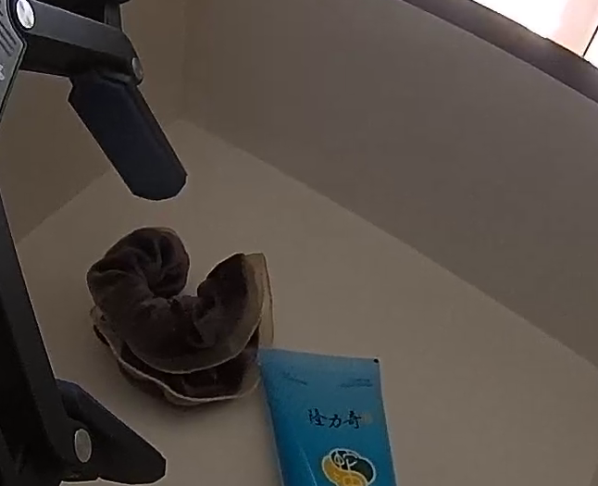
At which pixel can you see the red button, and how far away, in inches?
I can't find the red button in this picture.

What's the 3D distance the spot at (396, 313) to the spot at (284, 210)? Answer in a sentence.
Between the spot at (396, 313) and the spot at (284, 210), the distance is 2.6 inches.

Please report the distance between the lens and the spot at (316, 425). Answer in a sentence.
Measured from the camera, the spot at (316, 425) is 8.7 inches away.

